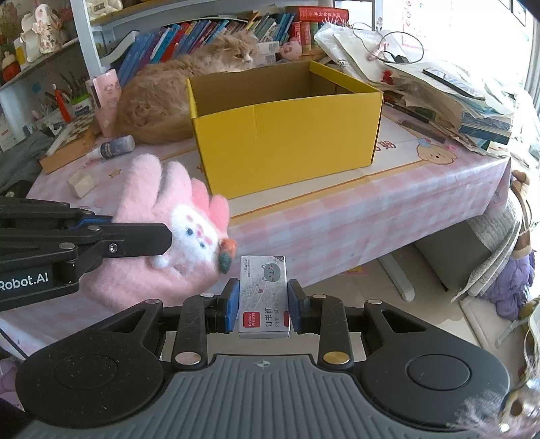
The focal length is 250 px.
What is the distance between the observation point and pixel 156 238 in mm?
132

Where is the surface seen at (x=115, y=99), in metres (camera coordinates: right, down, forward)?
(-0.343, -0.297, 0.469)

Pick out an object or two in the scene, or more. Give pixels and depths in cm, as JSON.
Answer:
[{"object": "small staple box", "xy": [264, 293], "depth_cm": 13.2}, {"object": "pale block", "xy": [81, 182], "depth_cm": 34.6}, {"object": "pink desk", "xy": [372, 209], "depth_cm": 31.2}, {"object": "small bottle", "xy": [112, 149], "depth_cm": 42.0}, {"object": "orange cat", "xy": [176, 95], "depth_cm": 43.8}]

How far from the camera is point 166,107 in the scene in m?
0.433

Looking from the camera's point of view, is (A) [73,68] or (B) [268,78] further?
(A) [73,68]

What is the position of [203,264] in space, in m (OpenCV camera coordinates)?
(-0.038, 0.026, 0.163)

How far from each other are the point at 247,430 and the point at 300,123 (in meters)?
0.278

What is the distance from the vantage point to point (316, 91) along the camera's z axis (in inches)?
16.38

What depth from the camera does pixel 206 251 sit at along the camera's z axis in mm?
163

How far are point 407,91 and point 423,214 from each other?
343 mm

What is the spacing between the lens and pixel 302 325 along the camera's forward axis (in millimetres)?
93

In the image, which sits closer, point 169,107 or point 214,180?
point 214,180

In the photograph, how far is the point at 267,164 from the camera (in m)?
0.294

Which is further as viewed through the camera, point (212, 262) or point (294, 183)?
point (294, 183)

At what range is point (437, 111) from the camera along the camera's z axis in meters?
0.426

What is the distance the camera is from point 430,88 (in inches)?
15.49

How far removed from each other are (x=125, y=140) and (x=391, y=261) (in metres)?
1.114

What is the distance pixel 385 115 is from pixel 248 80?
0.311 meters
